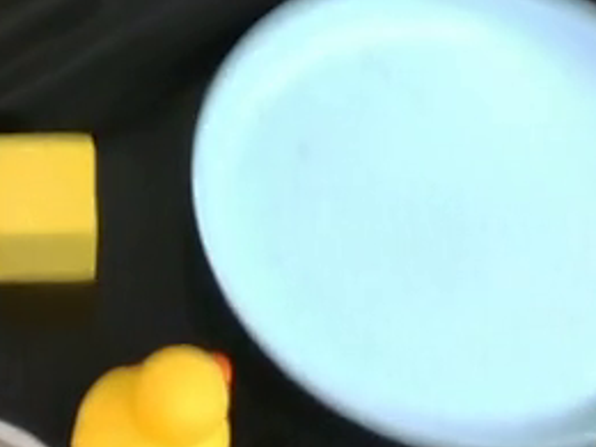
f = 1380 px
In camera coordinates, the spot at pixel <182, 377> has a depth of 0.413 m.
The spot at pixel <111, 221> appears at a camera distance of 0.483 m.
Measured in 3D, the distance from the spot at pixel <342, 49> to the spot at pixel <134, 44> is 0.082 m.
The actual distance between the spot at pixel <182, 377> and the spot at pixel <324, 429> is close to 0.062 m.
Seen from the camera, the spot at pixel <134, 44> lies at a depth of 0.499 m.
With the spot at pixel <324, 429> set to zero depth, the spot at pixel <342, 49> sits at 0.076 m.
The camera sees the spot at pixel <459, 44> at a depth of 0.535 m.
Seen from the camera, the spot at pixel <416, 74> lies at a depth of 0.529 m.
